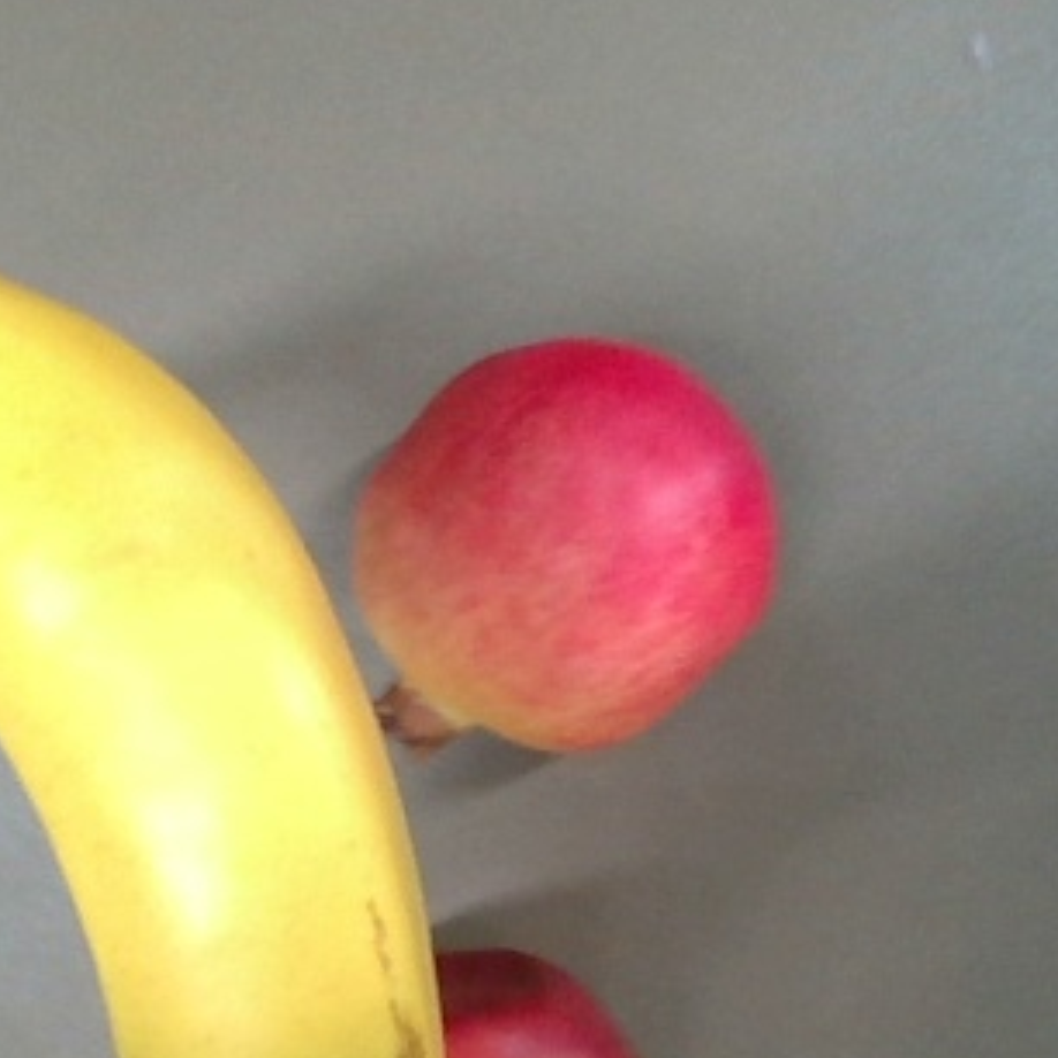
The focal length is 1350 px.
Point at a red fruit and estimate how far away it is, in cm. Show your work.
Location: (568, 530)
Edges: (357, 544), (776, 544)
Size in the image = 776 − 357 = 419 px
Real size ≈ 7.4 cm
Distance = focal length × real size / size in the image = 1350 × 7.4 / 419 = 23.8 cm
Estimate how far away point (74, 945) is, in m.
0.308
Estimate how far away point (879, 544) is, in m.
0.286
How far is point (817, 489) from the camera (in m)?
0.286
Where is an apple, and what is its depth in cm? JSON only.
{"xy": [530, 1038], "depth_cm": 24.2}
